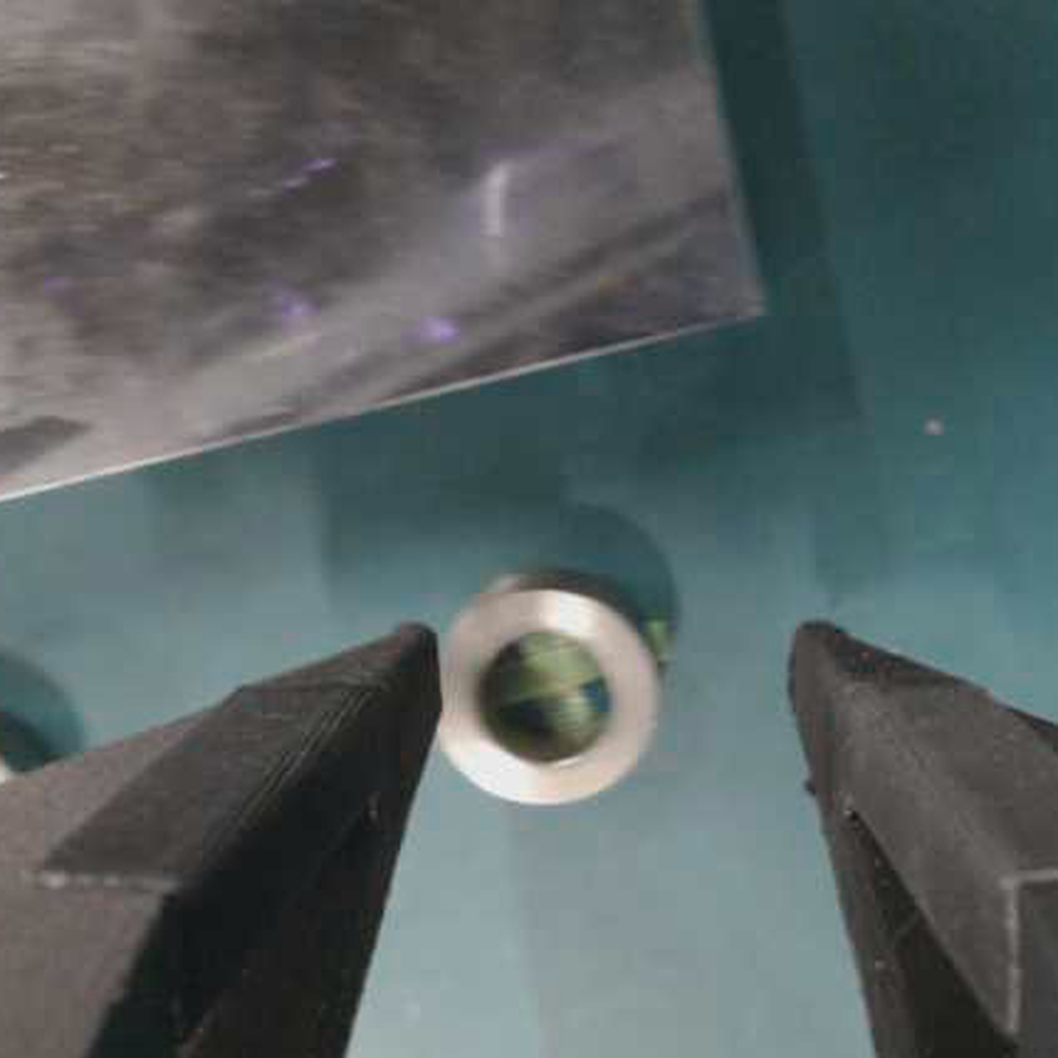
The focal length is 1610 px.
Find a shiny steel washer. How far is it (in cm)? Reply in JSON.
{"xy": [557, 604], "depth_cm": 17.8}
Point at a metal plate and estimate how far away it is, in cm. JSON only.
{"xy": [156, 228], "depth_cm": 14.9}
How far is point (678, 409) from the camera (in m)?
0.176
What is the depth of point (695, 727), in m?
0.185
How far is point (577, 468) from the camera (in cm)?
17.8
